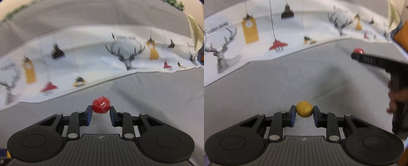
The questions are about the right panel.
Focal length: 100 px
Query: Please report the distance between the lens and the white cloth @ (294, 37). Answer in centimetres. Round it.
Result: 42 cm
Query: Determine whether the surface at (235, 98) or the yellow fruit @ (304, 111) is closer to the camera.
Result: the yellow fruit @ (304, 111)
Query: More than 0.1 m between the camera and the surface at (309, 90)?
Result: yes
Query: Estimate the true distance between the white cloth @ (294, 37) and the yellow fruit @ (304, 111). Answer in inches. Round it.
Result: 15 in
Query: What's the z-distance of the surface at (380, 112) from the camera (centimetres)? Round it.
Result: 24 cm
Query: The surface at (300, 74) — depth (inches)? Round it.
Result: 12 in
